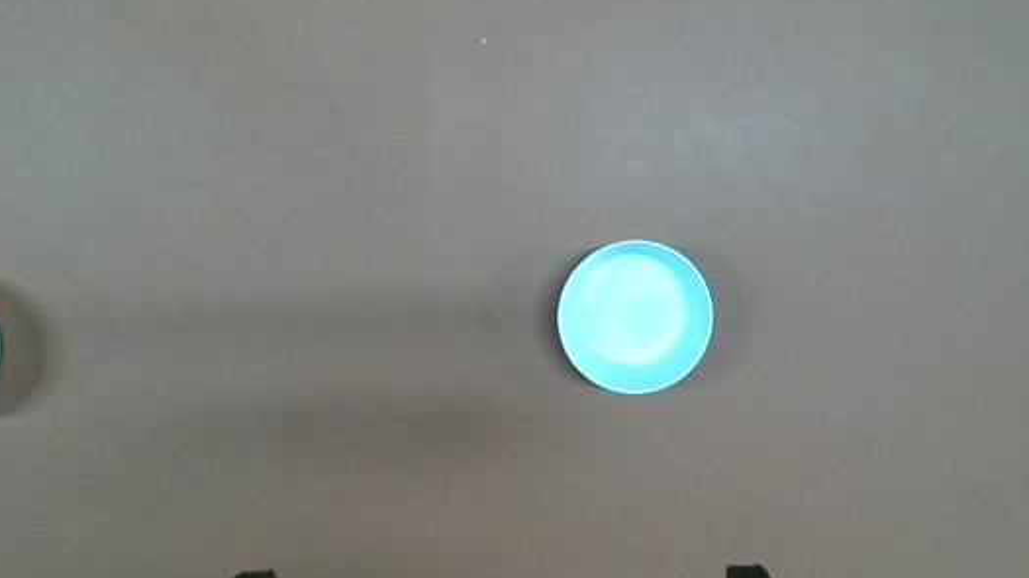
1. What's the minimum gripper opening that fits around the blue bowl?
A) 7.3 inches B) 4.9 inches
B) 4.9 inches
